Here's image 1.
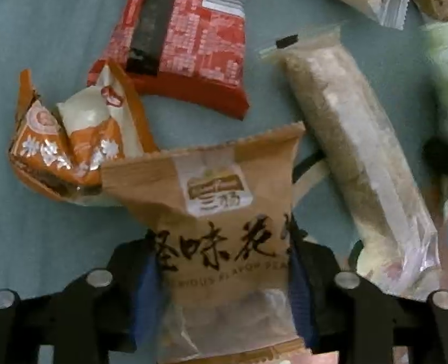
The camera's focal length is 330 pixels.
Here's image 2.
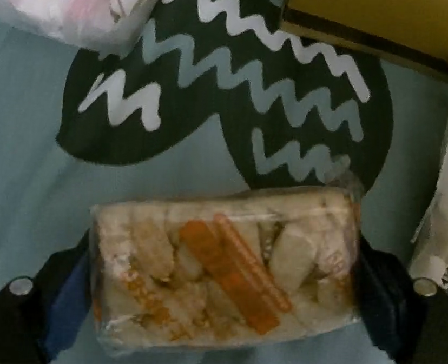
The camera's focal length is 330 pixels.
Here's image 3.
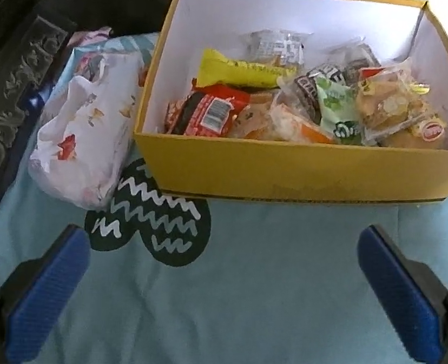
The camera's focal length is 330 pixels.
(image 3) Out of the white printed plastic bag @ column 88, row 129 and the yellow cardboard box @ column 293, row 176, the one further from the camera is the white printed plastic bag.
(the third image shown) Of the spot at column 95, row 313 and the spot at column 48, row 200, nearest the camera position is the spot at column 95, row 313.
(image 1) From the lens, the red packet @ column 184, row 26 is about 11.4 cm away.
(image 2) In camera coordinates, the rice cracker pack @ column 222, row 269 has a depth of 9.0 cm.
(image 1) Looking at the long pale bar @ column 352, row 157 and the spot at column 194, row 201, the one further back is the long pale bar @ column 352, row 157.
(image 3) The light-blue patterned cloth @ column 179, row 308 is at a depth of 30.6 cm.
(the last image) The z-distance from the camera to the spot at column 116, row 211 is 34.4 cm.
